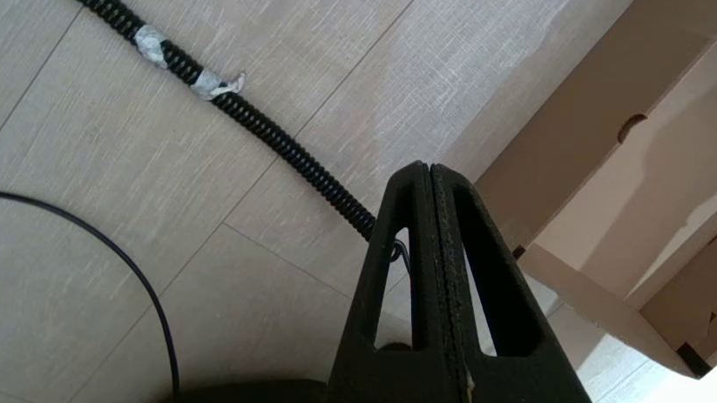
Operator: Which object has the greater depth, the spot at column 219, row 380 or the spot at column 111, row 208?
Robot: the spot at column 219, row 380
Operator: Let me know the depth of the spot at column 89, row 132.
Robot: 0.518 metres
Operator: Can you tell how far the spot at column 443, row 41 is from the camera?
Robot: 0.526 metres
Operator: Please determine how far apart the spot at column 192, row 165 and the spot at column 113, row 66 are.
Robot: 0.111 metres
